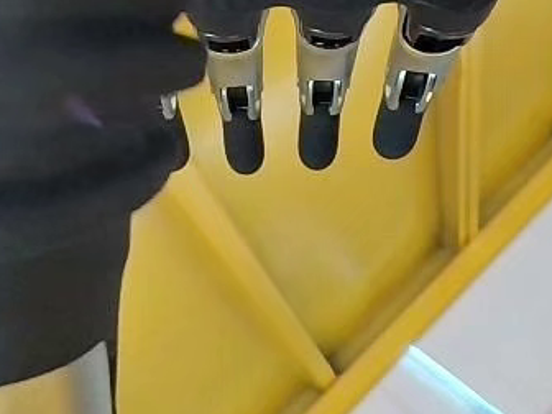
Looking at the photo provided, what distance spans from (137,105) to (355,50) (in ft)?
0.342

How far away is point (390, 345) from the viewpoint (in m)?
0.581

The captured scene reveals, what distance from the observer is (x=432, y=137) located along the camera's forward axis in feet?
1.640

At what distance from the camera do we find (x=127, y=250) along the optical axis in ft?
0.229

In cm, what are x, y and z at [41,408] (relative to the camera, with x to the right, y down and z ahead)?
(-3.1, 2.6, 6.7)

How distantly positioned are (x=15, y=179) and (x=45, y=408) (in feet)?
0.104

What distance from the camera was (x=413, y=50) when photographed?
0.436ft

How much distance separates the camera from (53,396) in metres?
0.068

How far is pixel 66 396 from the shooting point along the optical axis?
0.069m

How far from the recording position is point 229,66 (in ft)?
0.492

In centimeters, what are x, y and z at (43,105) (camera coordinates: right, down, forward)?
(-2.3, -1.0, 5.4)

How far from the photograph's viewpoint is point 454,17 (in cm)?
10.5

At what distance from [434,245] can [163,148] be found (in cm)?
60.5

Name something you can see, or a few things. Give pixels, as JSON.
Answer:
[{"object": "yellow ribs", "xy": [250, 288]}]
